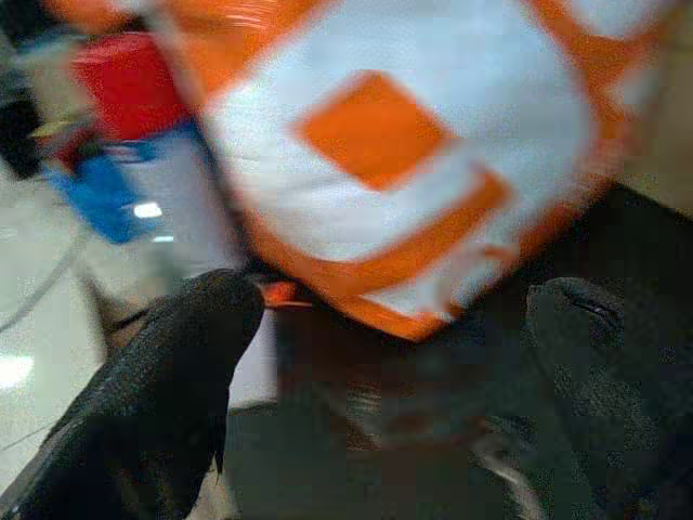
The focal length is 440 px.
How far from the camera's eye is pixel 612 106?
279 millimetres

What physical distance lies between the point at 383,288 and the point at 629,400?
0.209m

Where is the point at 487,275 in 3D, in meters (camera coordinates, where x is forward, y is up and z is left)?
(0.300, -0.010, -0.094)

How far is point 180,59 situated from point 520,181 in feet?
0.667

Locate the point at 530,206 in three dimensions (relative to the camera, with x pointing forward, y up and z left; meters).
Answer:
(0.283, 0.035, -0.116)

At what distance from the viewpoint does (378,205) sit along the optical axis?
23.3 centimetres

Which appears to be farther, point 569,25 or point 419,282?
point 419,282

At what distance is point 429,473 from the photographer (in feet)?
0.798

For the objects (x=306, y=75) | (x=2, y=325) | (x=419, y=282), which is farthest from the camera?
(x=2, y=325)

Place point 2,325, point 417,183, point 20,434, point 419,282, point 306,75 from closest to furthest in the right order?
point 306,75 → point 417,183 → point 419,282 → point 20,434 → point 2,325

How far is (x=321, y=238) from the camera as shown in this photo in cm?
25.0

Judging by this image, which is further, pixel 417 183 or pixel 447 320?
pixel 447 320

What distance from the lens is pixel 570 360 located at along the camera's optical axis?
0.079 metres

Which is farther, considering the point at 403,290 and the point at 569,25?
the point at 403,290

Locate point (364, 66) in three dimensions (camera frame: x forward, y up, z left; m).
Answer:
(0.193, 0.085, -0.007)

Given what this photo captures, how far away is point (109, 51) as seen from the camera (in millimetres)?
250

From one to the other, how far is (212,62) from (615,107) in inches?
9.78

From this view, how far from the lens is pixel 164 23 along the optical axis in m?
0.216

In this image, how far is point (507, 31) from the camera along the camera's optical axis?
206 mm

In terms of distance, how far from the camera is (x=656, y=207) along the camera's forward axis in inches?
14.22

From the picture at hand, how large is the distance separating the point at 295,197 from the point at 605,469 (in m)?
0.191

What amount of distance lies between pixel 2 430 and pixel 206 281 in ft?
3.911

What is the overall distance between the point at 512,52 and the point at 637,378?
0.193 m
